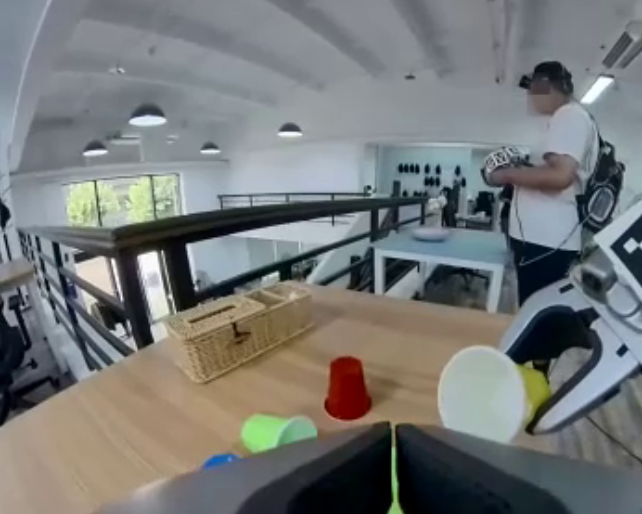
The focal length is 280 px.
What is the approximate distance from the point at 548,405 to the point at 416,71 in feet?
20.24

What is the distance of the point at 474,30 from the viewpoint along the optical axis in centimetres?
305.3

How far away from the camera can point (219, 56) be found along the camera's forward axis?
4.28 meters

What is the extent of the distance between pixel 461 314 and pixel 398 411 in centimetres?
41.2

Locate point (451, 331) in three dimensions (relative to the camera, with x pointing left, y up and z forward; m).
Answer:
(-0.308, -0.177, 0.602)

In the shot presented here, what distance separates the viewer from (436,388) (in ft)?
1.36

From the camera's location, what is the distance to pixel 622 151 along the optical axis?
3.01 meters

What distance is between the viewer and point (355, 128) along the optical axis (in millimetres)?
5670

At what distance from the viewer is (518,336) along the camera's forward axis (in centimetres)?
19.7

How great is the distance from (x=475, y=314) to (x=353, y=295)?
1.229 feet

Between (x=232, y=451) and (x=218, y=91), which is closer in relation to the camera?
(x=232, y=451)

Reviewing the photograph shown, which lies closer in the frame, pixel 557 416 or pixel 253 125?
pixel 557 416

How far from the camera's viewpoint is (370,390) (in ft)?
1.43

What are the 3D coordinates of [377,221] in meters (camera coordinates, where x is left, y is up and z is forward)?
(-0.385, 0.250, 1.918)

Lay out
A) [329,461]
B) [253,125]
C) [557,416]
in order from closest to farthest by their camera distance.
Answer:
[329,461], [557,416], [253,125]

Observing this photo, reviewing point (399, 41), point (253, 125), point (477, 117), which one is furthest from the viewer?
point (253, 125)

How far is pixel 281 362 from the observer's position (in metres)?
0.54

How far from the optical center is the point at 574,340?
185 mm

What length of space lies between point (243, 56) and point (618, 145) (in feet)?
21.68

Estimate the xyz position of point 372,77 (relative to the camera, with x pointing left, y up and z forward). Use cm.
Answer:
(-88.5, 371.0, 523.7)

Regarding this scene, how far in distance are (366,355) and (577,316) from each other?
42.4 centimetres

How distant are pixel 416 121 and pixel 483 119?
1296 mm
